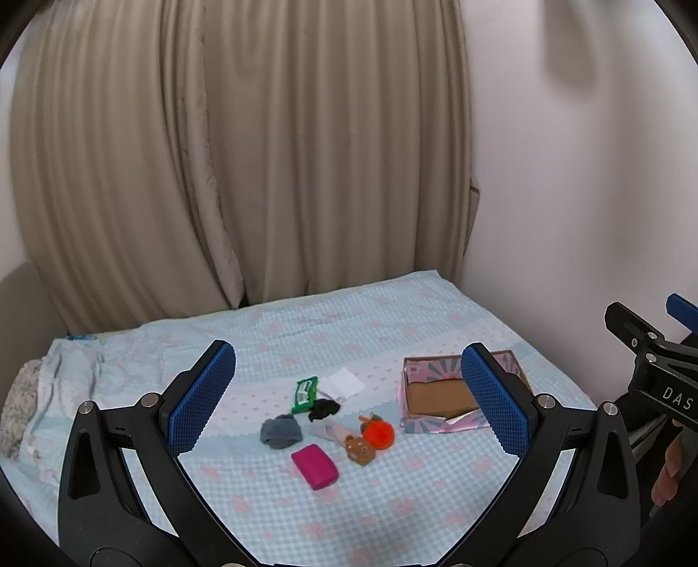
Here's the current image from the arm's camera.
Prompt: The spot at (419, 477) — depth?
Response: 0.452 m

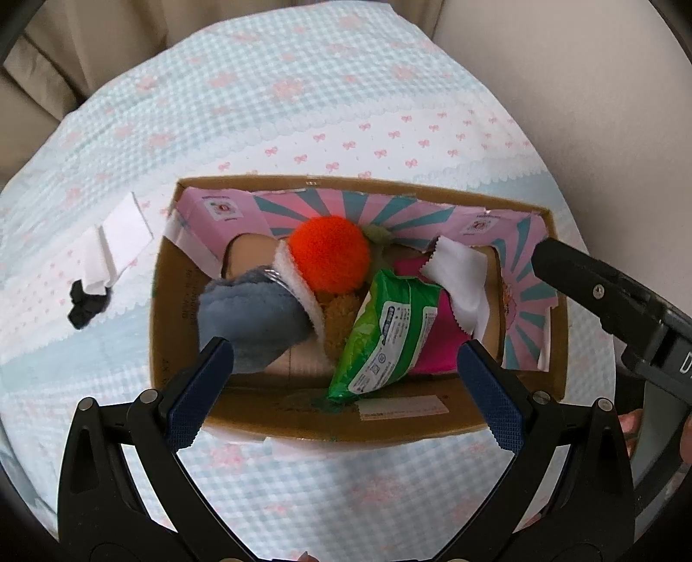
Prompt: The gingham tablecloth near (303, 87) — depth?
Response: 0.326 m

